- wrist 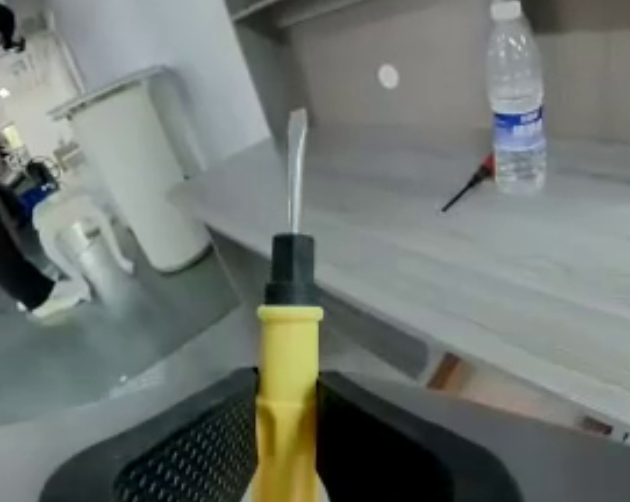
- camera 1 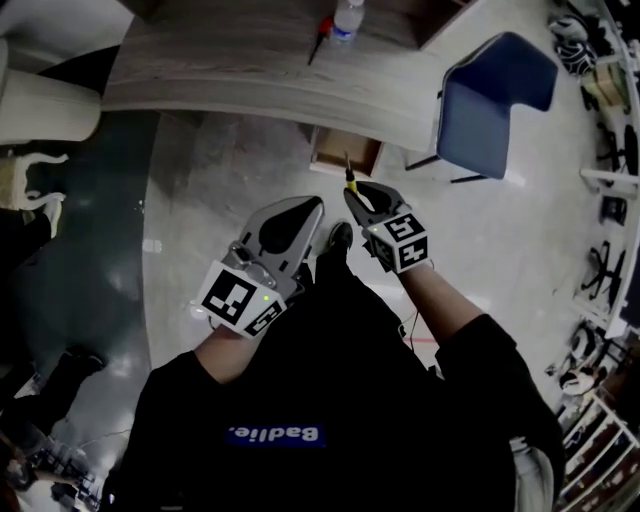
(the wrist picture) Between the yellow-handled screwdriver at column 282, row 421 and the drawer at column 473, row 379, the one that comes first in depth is the yellow-handled screwdriver.
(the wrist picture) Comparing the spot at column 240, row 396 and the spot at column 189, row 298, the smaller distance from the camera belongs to the spot at column 240, row 396.
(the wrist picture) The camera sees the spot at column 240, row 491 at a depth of 100 millimetres.
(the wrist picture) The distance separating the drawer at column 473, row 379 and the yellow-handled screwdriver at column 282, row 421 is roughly 353 millimetres.
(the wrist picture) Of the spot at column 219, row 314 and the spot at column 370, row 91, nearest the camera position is the spot at column 370, row 91.
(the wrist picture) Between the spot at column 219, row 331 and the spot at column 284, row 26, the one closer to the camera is the spot at column 284, row 26.
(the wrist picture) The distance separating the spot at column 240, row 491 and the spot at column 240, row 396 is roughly 34 millimetres.
